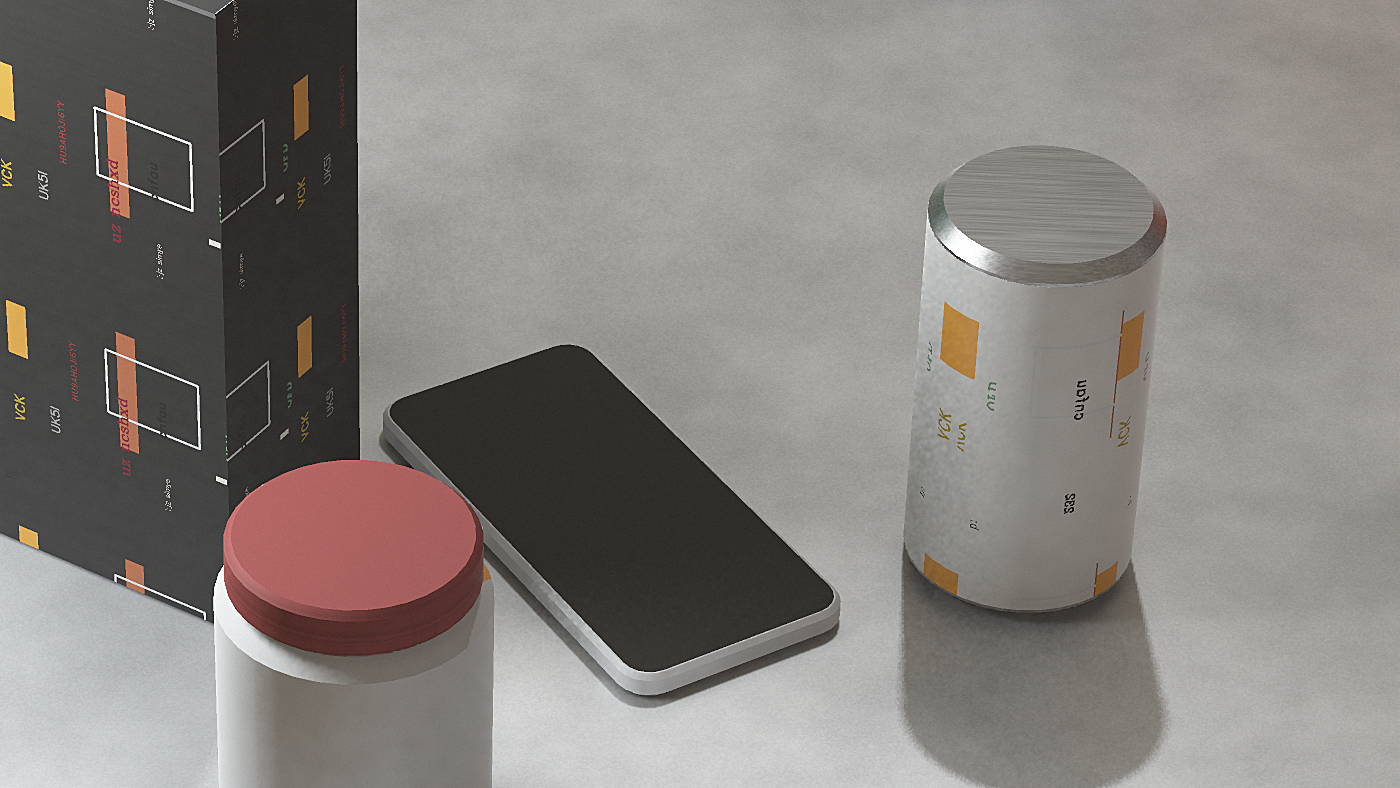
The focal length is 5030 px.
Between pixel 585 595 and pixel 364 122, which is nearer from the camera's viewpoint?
pixel 585 595

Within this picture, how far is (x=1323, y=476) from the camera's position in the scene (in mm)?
1491

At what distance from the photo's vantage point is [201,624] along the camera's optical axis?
1.42 metres

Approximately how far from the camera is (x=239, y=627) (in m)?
1.28

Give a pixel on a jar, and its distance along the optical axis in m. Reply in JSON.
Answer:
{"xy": [354, 634], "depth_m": 1.260}

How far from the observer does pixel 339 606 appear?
1259mm

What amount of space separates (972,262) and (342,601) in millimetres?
214

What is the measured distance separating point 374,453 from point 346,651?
22.6 cm

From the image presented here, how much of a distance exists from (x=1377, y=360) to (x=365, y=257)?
0.31 metres

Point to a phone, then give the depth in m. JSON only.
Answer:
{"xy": [613, 519], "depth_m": 1.449}

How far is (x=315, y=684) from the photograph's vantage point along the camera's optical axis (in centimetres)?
126.7

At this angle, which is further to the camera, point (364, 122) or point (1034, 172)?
point (364, 122)

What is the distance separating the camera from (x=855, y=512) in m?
1.47

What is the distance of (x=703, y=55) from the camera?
5.467 feet

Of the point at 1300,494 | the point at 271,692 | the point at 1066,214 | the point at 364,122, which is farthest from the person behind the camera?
the point at 364,122

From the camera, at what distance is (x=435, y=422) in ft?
4.87

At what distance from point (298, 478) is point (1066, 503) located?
232mm

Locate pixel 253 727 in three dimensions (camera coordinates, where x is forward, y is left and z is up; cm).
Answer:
(128.6, 11.4, -8.5)

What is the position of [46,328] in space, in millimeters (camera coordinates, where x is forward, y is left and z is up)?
(1390, 181, 18)
